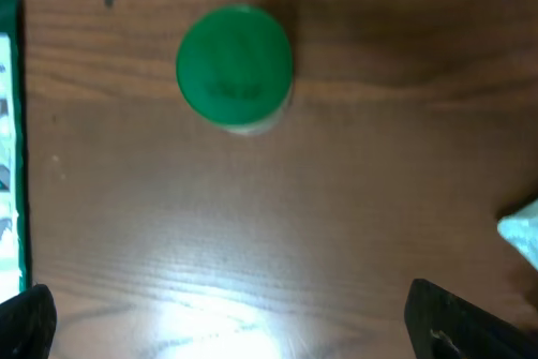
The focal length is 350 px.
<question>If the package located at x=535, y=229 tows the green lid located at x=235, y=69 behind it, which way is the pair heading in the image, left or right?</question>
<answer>right</answer>
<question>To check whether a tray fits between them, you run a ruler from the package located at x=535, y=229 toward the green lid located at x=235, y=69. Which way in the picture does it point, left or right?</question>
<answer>left</answer>
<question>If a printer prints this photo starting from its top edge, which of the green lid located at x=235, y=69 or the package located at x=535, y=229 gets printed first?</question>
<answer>the green lid</answer>
